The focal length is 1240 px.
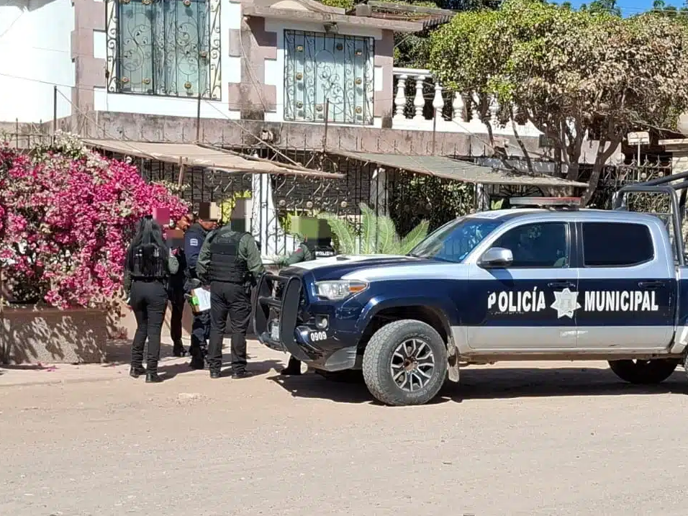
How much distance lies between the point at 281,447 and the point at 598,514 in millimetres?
2753

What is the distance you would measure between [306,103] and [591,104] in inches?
171

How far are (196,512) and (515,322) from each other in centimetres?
494

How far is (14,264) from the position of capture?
42.8ft

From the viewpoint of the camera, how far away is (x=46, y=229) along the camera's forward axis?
42.4ft

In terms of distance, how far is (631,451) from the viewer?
30.0 ft

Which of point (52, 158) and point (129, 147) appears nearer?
point (52, 158)

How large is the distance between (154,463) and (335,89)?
38.2ft

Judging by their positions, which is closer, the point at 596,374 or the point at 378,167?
the point at 596,374

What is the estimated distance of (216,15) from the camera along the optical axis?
18.7m

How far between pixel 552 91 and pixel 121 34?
6229 millimetres

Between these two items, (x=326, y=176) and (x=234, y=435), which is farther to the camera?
(x=326, y=176)

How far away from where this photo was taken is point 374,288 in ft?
35.9

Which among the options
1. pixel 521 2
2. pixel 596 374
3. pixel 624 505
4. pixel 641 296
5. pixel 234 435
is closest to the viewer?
pixel 624 505

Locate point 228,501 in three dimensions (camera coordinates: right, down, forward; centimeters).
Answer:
(-69, 146, 743)

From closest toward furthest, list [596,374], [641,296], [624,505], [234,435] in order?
[624,505] < [234,435] < [641,296] < [596,374]

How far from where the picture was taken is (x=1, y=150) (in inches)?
511

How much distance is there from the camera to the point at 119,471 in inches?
327

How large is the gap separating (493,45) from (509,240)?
24.2 ft

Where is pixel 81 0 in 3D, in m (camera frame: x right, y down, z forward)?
(-3.69, -3.63, 17.68)

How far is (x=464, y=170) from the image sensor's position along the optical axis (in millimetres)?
18526

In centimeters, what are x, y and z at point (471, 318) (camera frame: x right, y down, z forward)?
(115, 55, 1124)

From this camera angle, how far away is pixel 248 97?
18.7 meters
